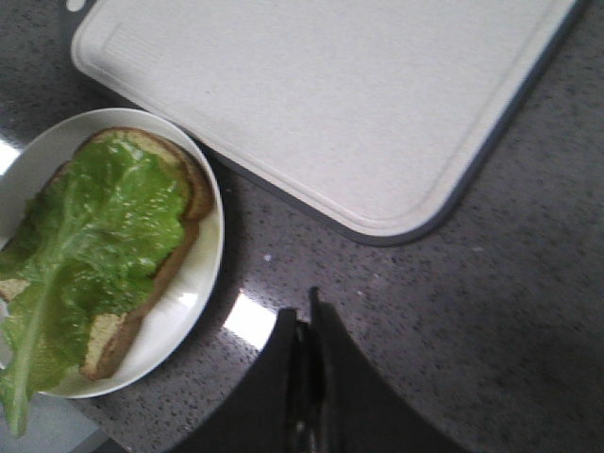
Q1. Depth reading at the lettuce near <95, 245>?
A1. around 10 inches

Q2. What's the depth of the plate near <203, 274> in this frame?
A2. around 11 inches

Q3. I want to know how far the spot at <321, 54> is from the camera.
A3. around 12 inches

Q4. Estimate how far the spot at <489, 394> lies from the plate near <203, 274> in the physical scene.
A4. around 7 inches

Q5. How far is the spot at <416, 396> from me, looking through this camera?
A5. around 10 inches

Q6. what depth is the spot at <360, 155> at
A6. around 11 inches

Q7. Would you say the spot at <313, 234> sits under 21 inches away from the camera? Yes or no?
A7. yes

